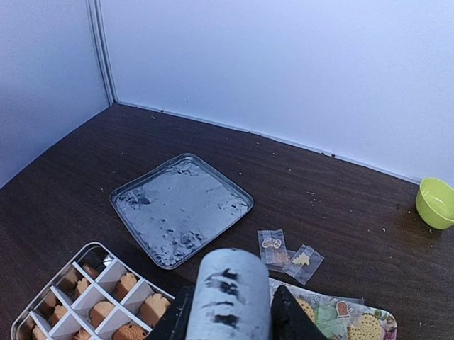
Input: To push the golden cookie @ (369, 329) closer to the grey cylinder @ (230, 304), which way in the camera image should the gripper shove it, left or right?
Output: Left
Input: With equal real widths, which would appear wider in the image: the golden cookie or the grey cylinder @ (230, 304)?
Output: The grey cylinder
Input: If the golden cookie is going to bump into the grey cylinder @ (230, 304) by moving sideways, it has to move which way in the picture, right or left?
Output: Left
